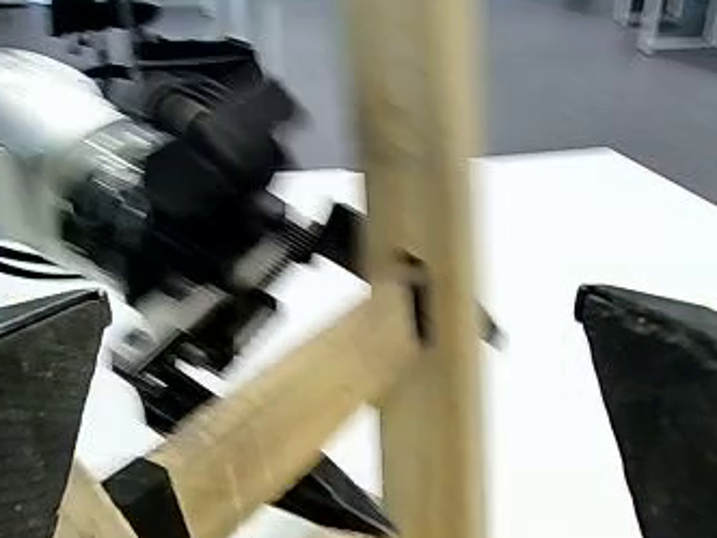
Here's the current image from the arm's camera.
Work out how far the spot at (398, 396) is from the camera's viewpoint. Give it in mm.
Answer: 231 millimeters
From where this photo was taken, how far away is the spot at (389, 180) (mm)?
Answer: 202 millimeters
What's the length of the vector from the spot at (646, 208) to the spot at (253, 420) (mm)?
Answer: 550 millimeters
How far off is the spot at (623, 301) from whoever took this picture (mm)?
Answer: 88 millimeters
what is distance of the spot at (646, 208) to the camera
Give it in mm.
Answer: 630 millimeters
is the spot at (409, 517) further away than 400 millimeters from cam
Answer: Nope
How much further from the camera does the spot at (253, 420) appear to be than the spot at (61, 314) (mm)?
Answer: 97 millimeters
